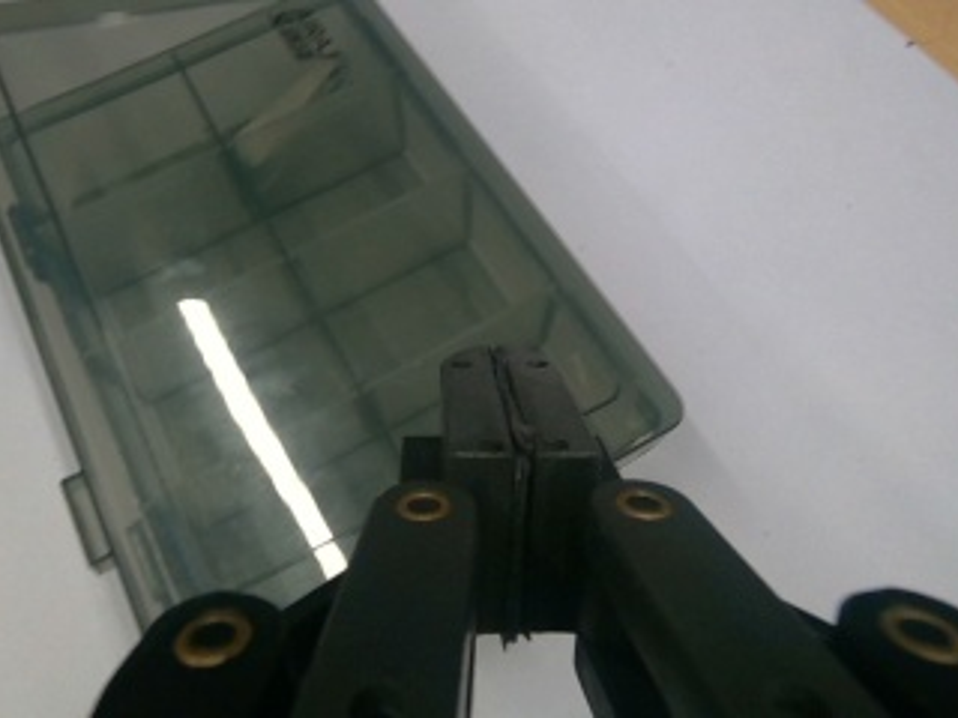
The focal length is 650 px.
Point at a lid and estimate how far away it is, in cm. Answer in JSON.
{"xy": [276, 237], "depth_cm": 24.2}
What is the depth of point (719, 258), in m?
0.235
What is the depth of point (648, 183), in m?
0.248
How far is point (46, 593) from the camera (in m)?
0.197
